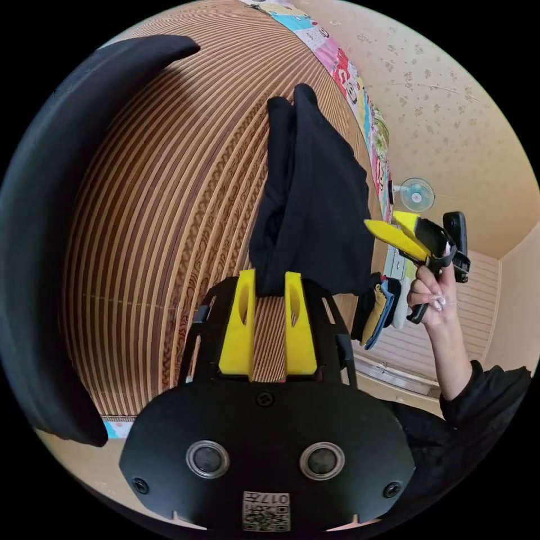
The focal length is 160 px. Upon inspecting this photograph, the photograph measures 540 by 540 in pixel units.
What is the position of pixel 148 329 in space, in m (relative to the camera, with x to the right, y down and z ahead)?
(-0.098, 0.044, 0.099)

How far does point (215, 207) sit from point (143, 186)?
6.3 cm

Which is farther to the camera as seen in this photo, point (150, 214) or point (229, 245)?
point (229, 245)

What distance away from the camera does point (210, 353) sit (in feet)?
0.212

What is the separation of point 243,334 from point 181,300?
7.7cm

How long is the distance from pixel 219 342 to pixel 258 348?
0.148 meters

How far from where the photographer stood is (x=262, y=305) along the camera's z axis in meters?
0.191

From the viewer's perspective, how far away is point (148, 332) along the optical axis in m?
0.099

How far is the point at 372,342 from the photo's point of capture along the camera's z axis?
678 mm

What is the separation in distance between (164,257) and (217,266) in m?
0.049

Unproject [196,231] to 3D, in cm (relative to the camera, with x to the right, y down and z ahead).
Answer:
(-6.2, -3.6, 11.8)

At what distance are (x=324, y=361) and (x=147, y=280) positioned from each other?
125mm

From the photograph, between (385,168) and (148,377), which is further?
(385,168)

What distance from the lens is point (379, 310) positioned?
0.616 meters

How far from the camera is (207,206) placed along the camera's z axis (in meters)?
0.120

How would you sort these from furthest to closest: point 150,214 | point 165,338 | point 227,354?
point 165,338 → point 150,214 → point 227,354

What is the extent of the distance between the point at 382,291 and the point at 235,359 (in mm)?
805

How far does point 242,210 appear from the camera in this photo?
0.148m

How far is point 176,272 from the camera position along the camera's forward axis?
11.2 centimetres

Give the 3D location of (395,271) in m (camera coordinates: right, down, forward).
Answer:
(1.654, -0.050, 1.760)

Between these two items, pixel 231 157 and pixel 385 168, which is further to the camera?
pixel 385 168

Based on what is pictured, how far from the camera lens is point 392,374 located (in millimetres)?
1549

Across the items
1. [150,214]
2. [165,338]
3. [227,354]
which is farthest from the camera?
[165,338]
